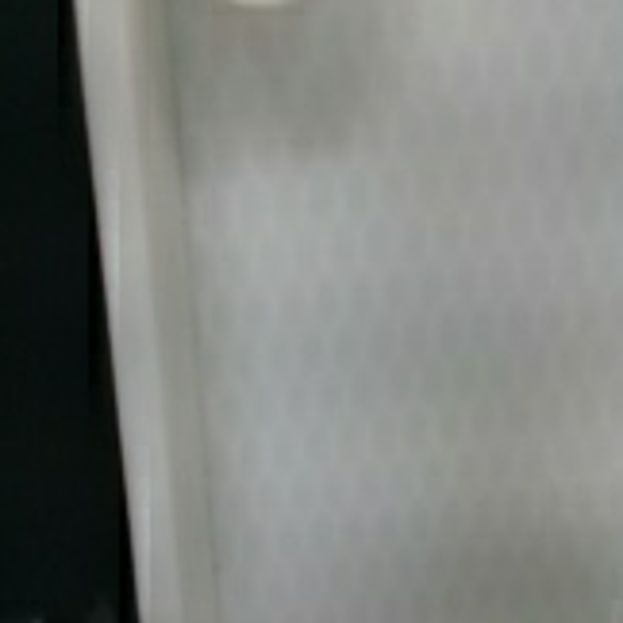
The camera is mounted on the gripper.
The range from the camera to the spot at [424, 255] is 11.8 cm.
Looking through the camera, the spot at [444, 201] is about 11.6 cm away.
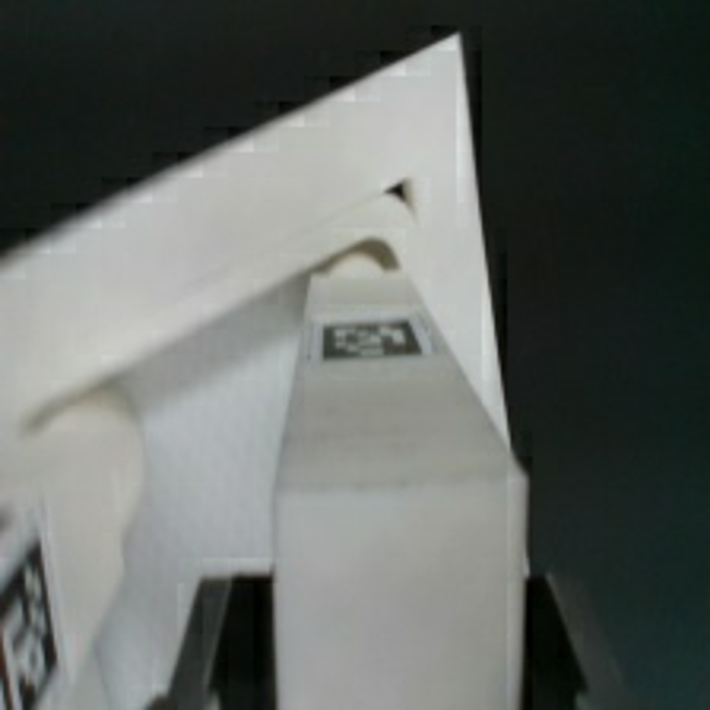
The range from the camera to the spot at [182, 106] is 18.3 cm.
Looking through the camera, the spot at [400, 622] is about 6.7 cm away.
